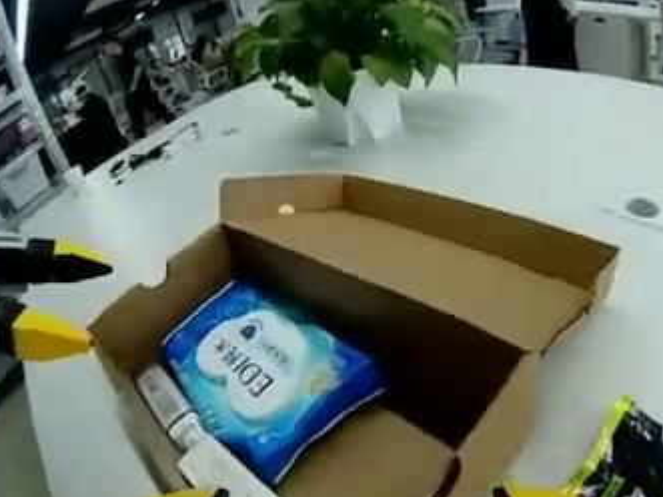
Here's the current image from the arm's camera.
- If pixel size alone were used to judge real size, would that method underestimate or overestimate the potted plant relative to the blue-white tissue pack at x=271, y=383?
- Underestimate.
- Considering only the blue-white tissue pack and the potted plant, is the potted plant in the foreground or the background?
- The background.
